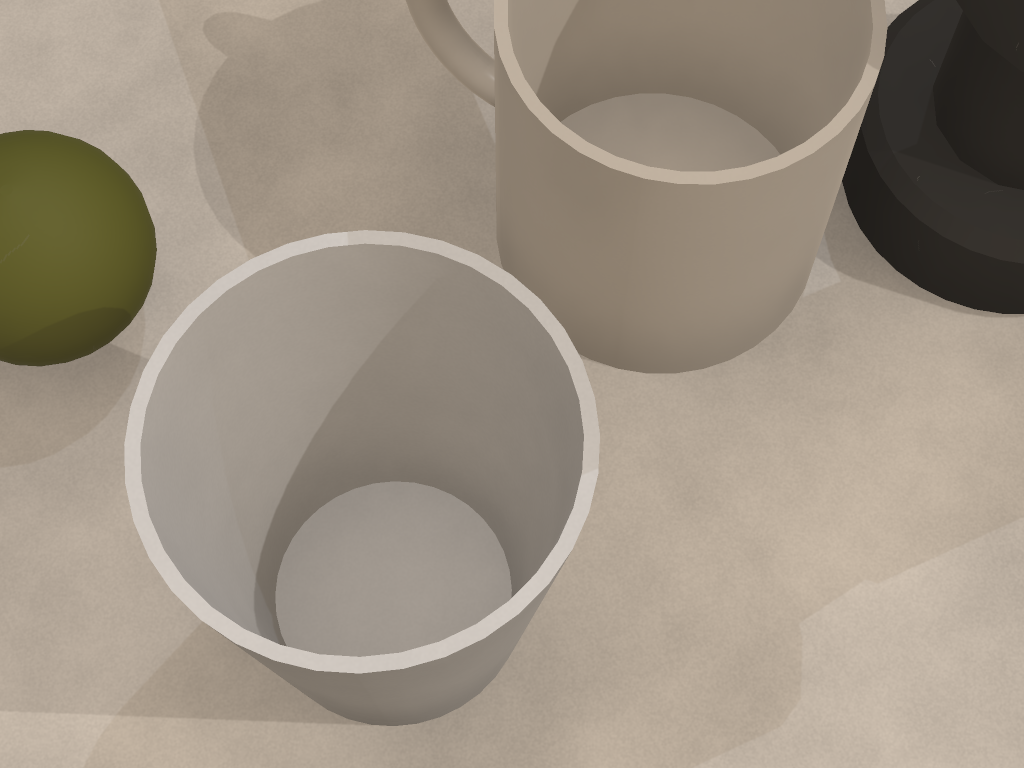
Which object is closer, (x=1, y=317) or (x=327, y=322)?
(x=327, y=322)

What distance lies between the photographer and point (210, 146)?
0.473 m

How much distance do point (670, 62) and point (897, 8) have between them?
0.245 feet

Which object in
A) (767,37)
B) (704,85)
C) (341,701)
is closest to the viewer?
(341,701)

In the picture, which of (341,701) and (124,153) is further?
(124,153)

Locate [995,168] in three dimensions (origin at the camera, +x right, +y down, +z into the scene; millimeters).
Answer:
(116, -52, 424)

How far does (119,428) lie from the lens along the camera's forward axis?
0.441 m

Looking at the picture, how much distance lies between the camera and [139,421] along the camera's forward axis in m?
0.332

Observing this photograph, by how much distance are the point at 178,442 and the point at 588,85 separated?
16.8 cm

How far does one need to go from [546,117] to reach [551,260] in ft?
0.181

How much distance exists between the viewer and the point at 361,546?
424mm

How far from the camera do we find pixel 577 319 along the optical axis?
432 millimetres

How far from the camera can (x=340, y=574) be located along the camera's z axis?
0.422 metres

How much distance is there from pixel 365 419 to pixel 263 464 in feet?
0.086

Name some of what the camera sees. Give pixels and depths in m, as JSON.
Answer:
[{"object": "ball", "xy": [68, 248], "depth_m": 0.404}]

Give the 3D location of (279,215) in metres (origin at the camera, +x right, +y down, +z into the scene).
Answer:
(-0.061, -0.044, 0.465)

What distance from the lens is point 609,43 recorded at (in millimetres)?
450

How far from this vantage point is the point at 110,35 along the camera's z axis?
48.7 cm
